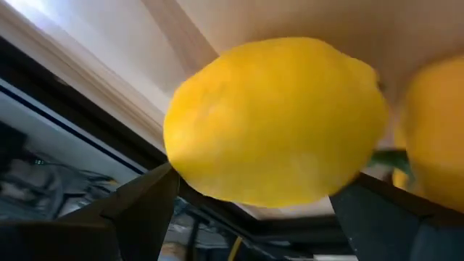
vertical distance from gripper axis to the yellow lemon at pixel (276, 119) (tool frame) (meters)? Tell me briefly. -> About 0.036 m up.
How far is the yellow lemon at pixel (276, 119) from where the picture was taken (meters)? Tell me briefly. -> Estimated at 0.068 m.
